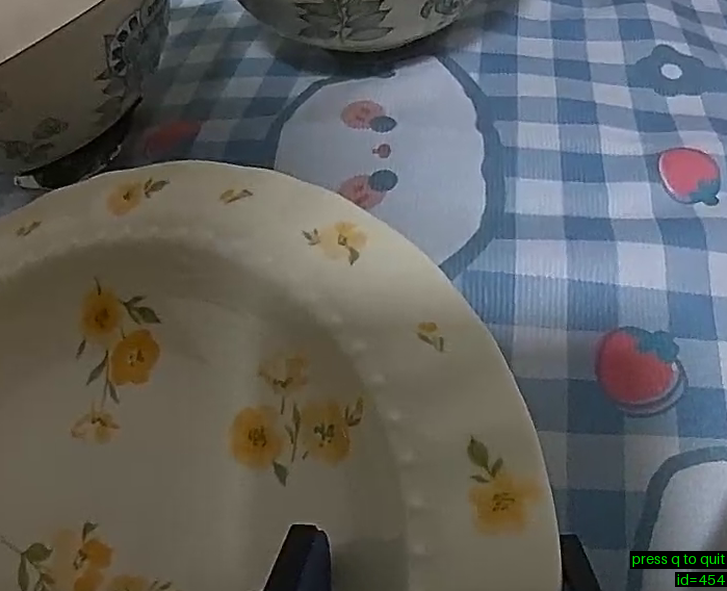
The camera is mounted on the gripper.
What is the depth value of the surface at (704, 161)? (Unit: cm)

19.3 cm

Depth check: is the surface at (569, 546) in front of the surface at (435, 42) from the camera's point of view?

yep

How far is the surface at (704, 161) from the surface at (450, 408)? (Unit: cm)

14.4 cm

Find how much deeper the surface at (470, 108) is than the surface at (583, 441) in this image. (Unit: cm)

7.4 cm

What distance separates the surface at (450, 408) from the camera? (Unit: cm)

11.3 cm

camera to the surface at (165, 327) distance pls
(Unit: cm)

15.4 cm

